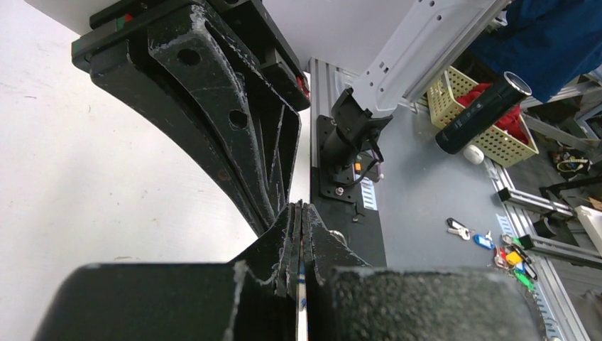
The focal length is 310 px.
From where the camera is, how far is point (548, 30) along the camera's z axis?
1168 mm

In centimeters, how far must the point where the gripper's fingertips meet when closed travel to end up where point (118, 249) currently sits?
30.4

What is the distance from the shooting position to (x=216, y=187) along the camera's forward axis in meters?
0.451

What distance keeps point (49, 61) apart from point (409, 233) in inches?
25.46

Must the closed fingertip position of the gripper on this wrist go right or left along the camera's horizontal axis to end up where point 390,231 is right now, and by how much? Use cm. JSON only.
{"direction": "right", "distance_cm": 15.1}

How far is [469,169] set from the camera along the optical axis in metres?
0.772

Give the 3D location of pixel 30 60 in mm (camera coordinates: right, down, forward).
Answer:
(-402, -164, 445)

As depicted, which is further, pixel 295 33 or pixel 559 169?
pixel 559 169

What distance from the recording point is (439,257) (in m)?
0.556

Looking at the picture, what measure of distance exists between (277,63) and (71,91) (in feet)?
1.452

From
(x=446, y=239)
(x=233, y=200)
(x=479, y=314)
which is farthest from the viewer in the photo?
(x=446, y=239)

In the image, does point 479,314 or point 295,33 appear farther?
point 295,33

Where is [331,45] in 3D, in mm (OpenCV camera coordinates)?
(66, -313, 752)

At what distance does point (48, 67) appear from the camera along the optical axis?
0.450 m

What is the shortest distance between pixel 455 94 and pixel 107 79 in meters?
1.005

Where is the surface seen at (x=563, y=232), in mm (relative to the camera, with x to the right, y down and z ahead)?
(650, 150, 766)

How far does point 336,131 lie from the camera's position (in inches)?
21.24

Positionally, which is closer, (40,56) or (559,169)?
(40,56)

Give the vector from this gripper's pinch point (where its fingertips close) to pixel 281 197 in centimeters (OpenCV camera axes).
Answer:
(-1.2, -0.4, 3.2)

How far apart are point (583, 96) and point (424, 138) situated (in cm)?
376.6

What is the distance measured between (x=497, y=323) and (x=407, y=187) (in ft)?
2.068

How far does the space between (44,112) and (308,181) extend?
388mm

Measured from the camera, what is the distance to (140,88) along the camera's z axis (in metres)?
0.120

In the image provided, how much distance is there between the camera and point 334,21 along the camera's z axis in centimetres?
70.7

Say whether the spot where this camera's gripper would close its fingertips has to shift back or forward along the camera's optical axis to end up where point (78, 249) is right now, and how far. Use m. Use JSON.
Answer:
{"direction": "forward", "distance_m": 0.187}

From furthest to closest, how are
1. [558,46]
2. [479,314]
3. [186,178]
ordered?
[558,46] → [186,178] → [479,314]

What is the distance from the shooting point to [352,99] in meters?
0.483
